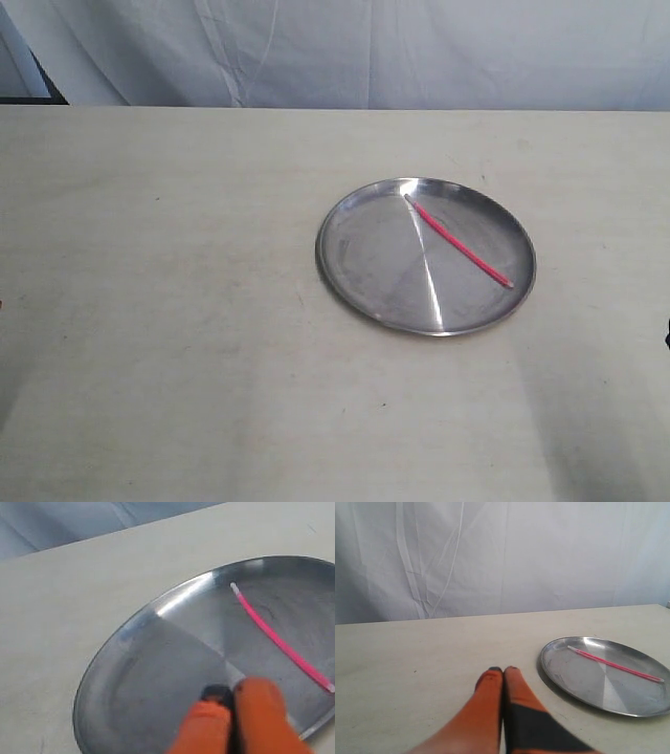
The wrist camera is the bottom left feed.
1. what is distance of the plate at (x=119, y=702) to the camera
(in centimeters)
The depth is 44.9 cm.
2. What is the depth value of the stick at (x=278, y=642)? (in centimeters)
Estimated at 41.4 cm.
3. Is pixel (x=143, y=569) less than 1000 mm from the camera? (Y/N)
Y
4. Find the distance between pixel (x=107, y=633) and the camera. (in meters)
The depth is 0.553 m.
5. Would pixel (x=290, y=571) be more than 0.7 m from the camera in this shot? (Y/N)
N
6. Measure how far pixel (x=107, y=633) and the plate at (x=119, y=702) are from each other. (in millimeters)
Roughly 119 mm.
